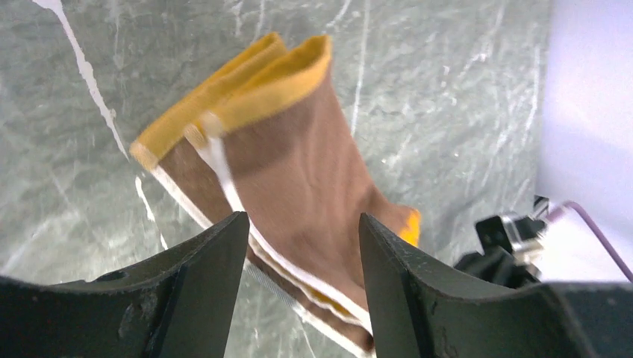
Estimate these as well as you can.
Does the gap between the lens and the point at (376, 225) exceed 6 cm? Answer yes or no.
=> Yes
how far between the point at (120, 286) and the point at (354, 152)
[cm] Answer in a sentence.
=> That's roughly 23.0 cm.
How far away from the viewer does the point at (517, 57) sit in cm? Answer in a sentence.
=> Its depth is about 44.5 cm.
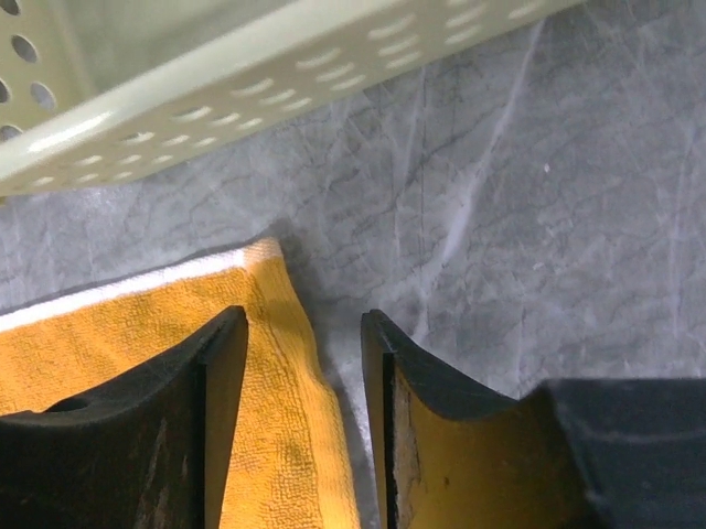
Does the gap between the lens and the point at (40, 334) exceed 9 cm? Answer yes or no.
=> Yes
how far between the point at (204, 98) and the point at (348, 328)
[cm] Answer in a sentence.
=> That's roughly 8.9 cm.
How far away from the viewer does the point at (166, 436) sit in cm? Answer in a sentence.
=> Its depth is about 7.0 cm.
